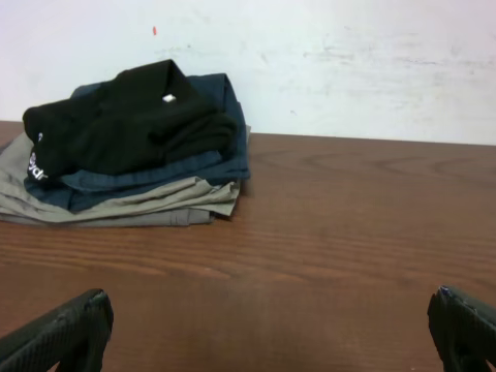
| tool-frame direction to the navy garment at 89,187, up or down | down |
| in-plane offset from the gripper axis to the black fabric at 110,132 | left by 18 centimeters, down by 4 centimeters |
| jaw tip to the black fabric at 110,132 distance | 34 centimeters |
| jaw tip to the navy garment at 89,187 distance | 32 centimeters |
